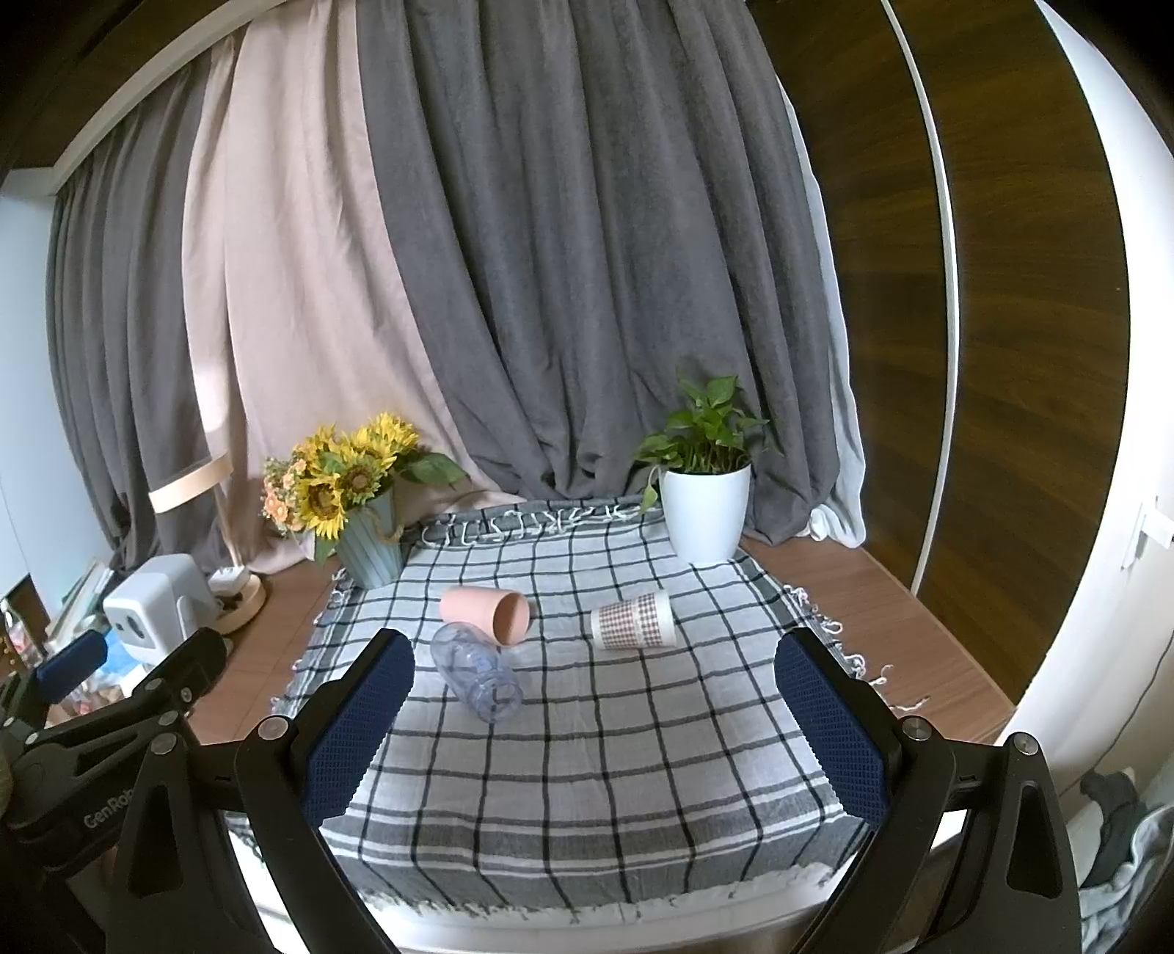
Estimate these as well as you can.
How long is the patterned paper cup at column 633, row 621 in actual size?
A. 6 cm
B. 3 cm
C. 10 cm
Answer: C. 10 cm
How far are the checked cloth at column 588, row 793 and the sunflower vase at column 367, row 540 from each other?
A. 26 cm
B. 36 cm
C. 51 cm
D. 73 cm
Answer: C. 51 cm
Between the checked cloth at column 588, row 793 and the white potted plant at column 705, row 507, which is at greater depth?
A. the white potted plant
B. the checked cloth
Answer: A. the white potted plant
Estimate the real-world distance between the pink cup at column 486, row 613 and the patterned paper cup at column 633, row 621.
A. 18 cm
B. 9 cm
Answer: A. 18 cm
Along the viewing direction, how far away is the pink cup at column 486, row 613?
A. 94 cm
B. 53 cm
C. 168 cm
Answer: B. 53 cm
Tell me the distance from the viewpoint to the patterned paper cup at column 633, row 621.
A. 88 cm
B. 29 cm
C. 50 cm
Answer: C. 50 cm
